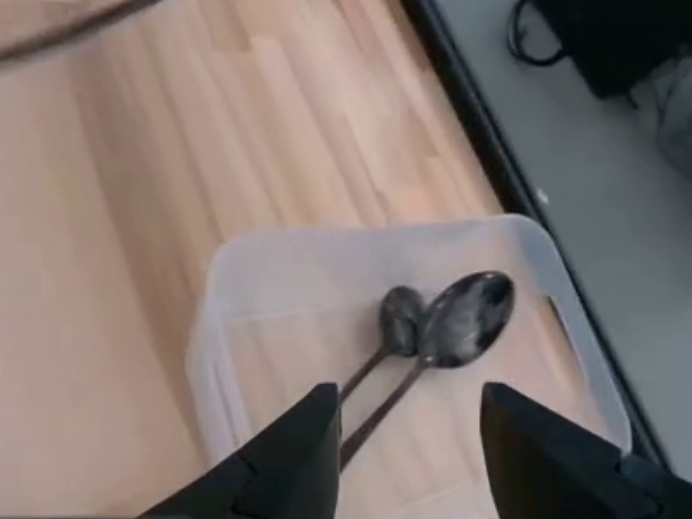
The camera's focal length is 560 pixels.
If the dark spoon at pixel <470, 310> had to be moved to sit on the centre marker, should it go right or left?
left
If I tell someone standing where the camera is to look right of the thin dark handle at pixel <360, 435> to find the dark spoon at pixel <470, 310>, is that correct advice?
yes
